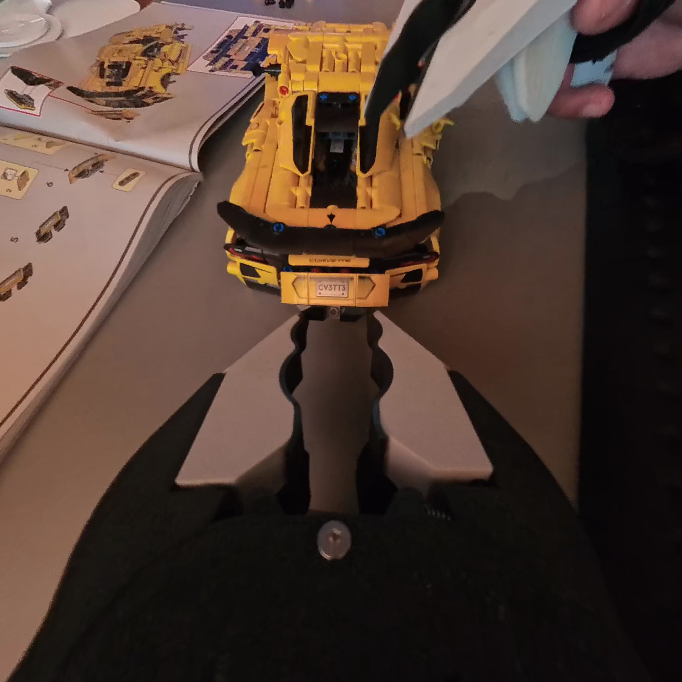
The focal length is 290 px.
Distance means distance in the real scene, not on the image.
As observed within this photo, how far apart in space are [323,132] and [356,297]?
0.097 m

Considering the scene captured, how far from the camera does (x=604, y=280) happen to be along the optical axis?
0.576 ft

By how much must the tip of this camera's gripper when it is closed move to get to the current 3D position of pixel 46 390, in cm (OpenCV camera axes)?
(-16.3, 4.2, 0.6)

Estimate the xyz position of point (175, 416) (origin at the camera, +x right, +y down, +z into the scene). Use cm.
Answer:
(-4.5, 2.1, 7.8)

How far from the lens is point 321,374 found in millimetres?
165

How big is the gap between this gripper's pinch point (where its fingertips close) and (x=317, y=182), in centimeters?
7.4

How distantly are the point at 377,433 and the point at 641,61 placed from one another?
0.780 ft

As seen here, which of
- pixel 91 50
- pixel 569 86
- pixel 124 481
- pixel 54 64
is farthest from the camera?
pixel 91 50

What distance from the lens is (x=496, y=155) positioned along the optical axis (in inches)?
9.30

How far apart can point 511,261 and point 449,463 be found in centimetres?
17.7

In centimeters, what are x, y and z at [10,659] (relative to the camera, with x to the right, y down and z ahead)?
(-13.6, 13.1, 11.8)

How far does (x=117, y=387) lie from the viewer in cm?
16.2

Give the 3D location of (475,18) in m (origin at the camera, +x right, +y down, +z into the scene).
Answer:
(0.045, -0.109, 0.096)

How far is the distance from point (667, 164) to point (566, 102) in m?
0.112

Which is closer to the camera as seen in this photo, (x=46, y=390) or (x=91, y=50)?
(x=46, y=390)

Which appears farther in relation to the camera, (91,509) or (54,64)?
(54,64)

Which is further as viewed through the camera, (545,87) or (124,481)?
(545,87)

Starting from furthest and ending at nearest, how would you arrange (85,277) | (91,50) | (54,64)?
(91,50), (54,64), (85,277)

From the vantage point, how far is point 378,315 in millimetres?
128

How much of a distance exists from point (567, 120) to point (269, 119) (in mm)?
261

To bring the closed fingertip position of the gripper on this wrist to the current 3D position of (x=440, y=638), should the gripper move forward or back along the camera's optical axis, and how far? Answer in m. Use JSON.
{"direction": "back", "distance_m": 0.113}

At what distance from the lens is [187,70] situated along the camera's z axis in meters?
0.278

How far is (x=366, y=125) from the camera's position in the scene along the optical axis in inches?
6.06

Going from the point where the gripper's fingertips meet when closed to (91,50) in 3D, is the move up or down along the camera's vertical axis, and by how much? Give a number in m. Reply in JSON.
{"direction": "up", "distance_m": 0.261}

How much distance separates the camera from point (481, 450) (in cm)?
6.9

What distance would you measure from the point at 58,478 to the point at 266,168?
19.5 centimetres

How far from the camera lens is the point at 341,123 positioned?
15.8cm
